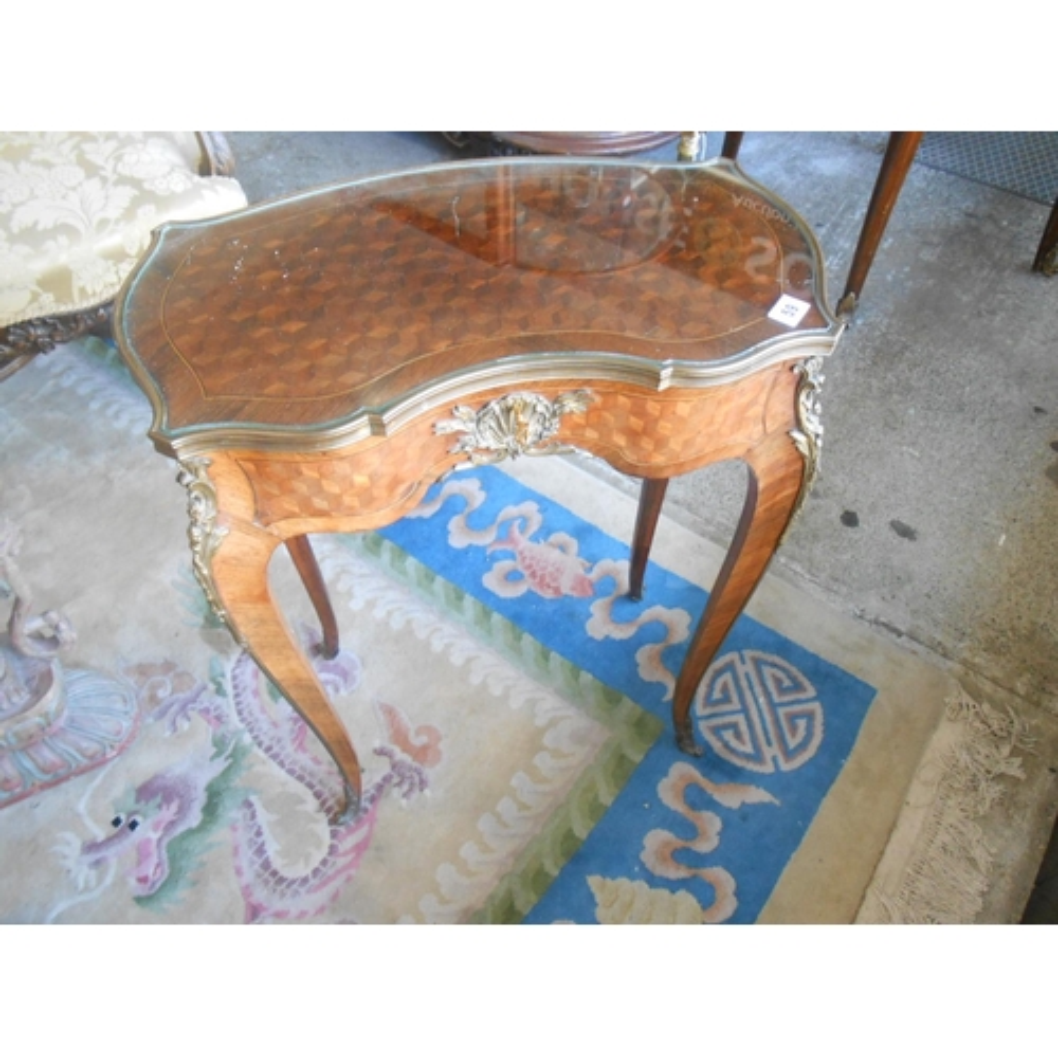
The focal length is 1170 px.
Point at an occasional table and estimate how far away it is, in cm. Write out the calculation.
Pixel: (477, 367)
Endpoints: (159, 411), (832, 316)
Span in the image = √((832 − 159)² + (411 − 316)²) = 680 px
Real span ≈ 62.0 cm
Depth = focal length × real span ÷ span in the image = 1170 × 62.0 ÷ 680 = 106.7 cm
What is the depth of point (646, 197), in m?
1.17
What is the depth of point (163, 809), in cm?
143.8
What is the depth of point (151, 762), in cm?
147.7
